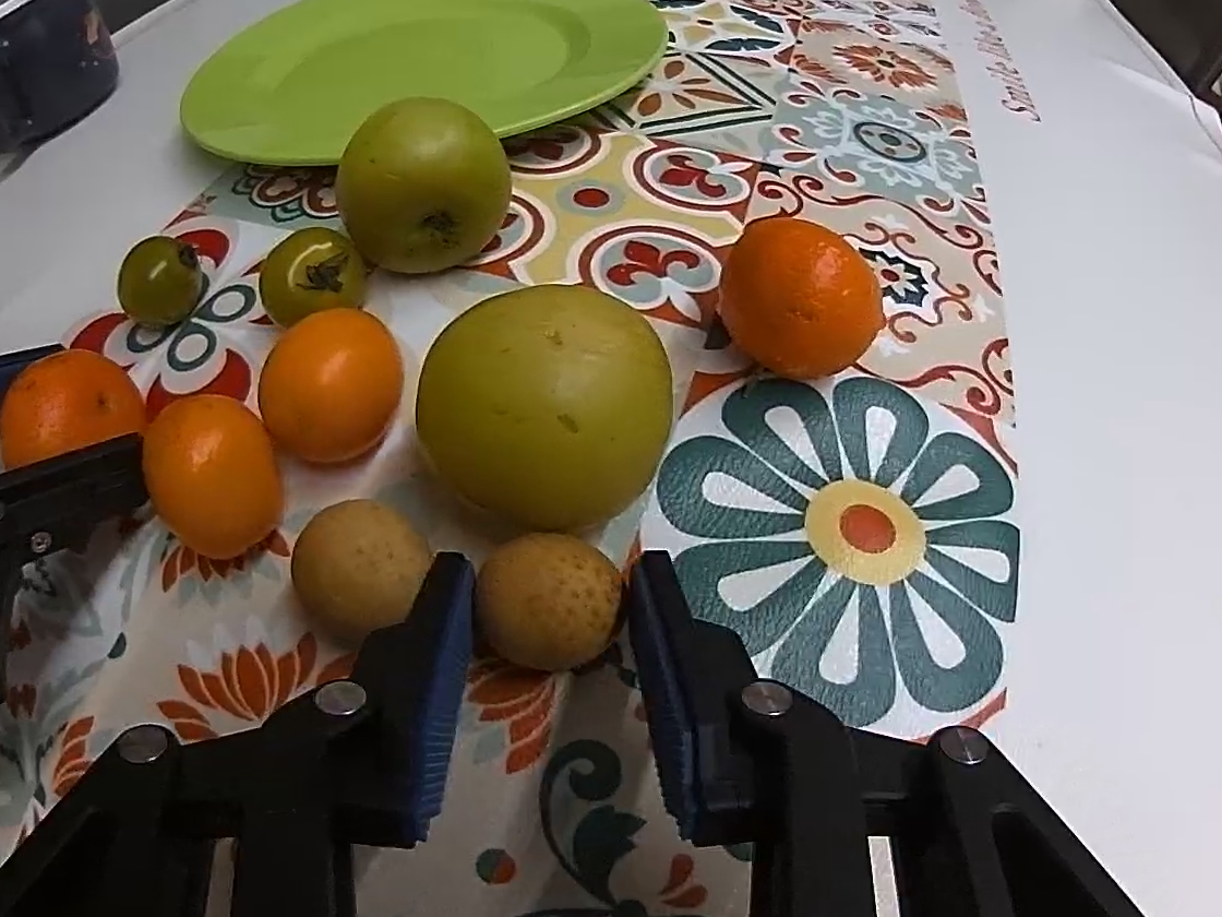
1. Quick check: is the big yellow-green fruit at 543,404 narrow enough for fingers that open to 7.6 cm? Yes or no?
yes
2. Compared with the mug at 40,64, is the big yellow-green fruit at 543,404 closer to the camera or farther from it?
closer
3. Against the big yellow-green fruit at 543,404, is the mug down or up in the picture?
up
